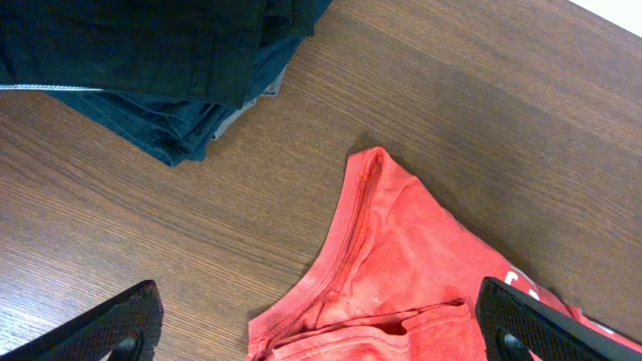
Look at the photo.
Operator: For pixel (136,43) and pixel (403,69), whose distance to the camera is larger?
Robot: Pixel (403,69).
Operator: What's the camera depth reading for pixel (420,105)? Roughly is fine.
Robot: Roughly 341 mm.
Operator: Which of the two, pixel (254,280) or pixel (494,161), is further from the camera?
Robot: Pixel (494,161).
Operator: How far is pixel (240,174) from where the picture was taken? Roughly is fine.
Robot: Roughly 304 mm.
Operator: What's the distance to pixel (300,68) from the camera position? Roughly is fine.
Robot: Roughly 326 mm.
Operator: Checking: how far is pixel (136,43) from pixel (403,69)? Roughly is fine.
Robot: Roughly 247 mm.
